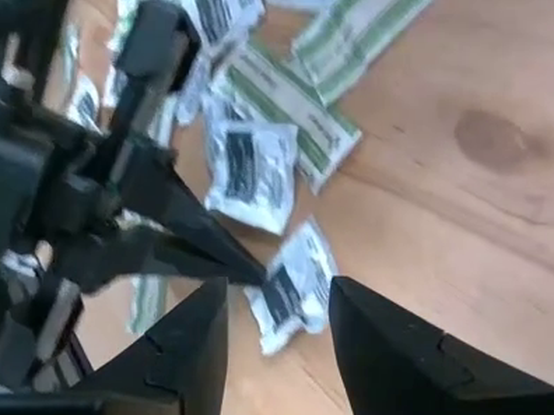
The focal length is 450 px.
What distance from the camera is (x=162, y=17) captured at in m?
0.19

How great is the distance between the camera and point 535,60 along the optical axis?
0.15 m

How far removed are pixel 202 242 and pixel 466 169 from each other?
0.12m

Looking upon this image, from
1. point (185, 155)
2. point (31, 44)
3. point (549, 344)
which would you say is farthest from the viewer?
point (31, 44)

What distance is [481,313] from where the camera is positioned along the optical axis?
149 millimetres

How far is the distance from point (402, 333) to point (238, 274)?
14.4 centimetres

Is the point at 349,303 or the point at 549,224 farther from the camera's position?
the point at 549,224

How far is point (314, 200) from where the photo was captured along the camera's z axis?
20.1 centimetres

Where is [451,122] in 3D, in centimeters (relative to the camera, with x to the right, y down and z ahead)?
(6.1, -3.0, 16.4)

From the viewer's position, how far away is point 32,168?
5.61 inches

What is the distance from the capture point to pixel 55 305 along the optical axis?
7.65 inches

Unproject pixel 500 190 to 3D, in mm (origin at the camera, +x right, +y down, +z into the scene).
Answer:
(71, -5, 150)

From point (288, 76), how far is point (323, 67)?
0.065 feet

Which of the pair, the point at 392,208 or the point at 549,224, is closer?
the point at 549,224

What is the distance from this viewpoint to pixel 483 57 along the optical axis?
0.521 ft

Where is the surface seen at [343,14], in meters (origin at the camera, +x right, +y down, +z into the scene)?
(0.028, -0.083, 0.199)

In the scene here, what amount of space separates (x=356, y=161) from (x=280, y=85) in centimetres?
5.8

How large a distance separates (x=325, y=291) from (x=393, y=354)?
0.381 feet

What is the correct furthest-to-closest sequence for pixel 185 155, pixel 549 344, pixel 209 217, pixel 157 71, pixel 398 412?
pixel 185 155 → pixel 209 217 → pixel 157 71 → pixel 549 344 → pixel 398 412

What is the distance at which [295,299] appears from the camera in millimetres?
197

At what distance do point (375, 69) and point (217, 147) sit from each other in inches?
3.67

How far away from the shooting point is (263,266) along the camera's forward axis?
0.22m

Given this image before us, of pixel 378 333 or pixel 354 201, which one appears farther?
pixel 354 201
